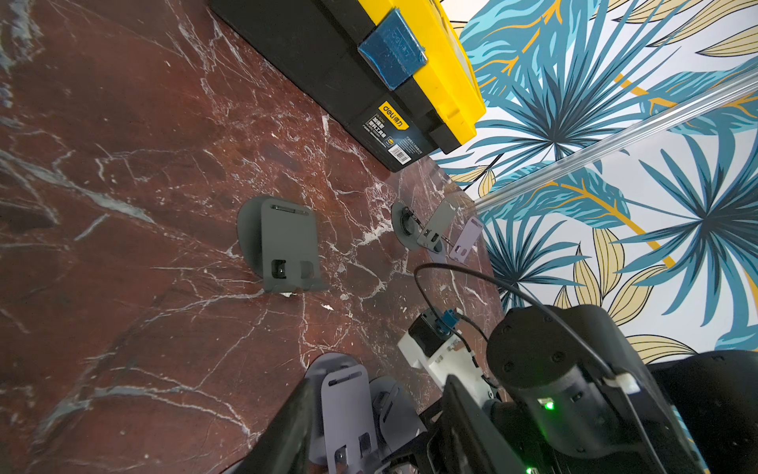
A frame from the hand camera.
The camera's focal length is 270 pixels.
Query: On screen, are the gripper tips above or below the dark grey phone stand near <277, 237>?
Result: Below.
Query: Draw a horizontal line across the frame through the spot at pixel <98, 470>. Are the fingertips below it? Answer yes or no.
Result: No.
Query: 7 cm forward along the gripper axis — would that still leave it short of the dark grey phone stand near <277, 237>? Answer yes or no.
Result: Yes.
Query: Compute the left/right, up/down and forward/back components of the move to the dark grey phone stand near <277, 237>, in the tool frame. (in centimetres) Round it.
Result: 9 left / 2 down / 15 forward
